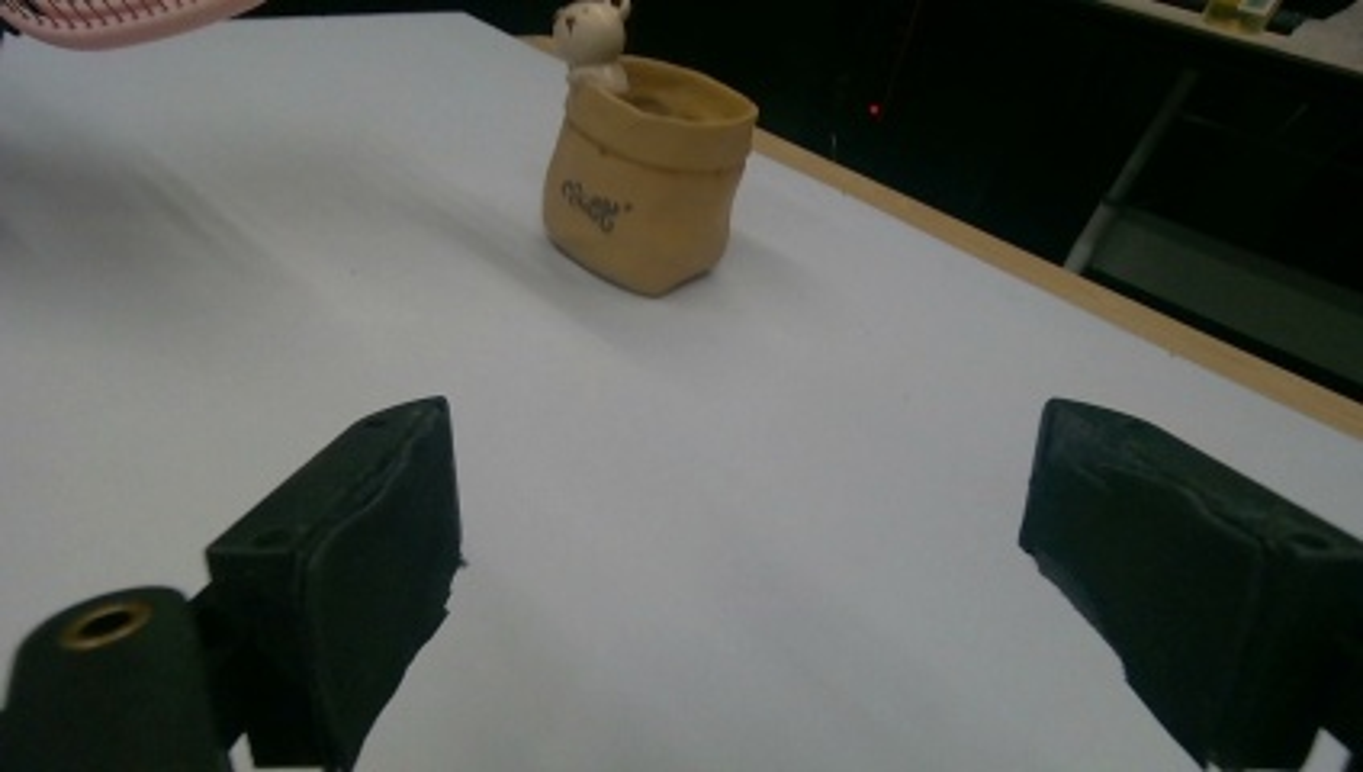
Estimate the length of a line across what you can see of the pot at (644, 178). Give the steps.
True size ≈ 10.3 cm
Edge pixels: (644, 294), (654, 63)
Apparent size = √((654 - 644)² + (294 - 63)²) = 231 px
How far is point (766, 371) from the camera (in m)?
0.274
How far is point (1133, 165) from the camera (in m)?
1.341
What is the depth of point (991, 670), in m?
0.185
